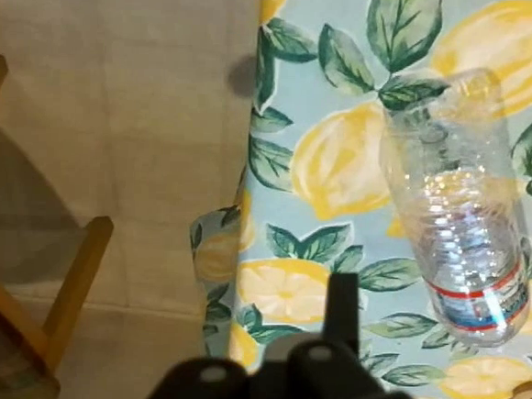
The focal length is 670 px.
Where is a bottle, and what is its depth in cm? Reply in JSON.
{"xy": [446, 146], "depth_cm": 38.3}
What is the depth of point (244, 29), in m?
1.176
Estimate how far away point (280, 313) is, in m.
0.503
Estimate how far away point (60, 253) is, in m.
1.596
